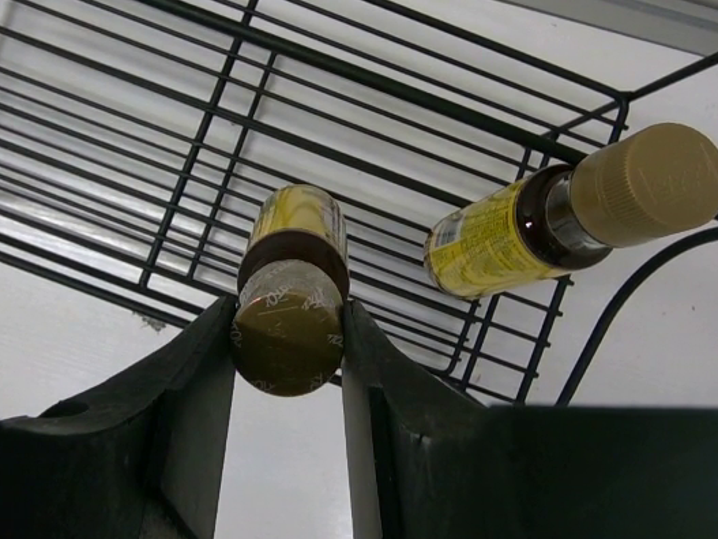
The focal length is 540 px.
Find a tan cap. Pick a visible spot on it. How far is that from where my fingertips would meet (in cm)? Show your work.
Where the fingertips would meet: at (288, 310), depth: about 14.9 cm
Tan cap: at (656, 184), depth: about 13.3 cm
Ahead = object depth - fingertip depth = 13.3 - 14.9 = -1.6 cm
Right of the fingertips: about 9.3 cm
Down from the fingertips: about -3.3 cm
Straight-line distance = sqrt(ahead^2 + right^2 + down^2) = sqrt((-1.6)^2 + 9.3^2 + (-3.3)^2) = 10.0 cm
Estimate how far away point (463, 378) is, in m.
0.415
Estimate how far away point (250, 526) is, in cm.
41.6
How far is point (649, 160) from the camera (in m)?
0.134
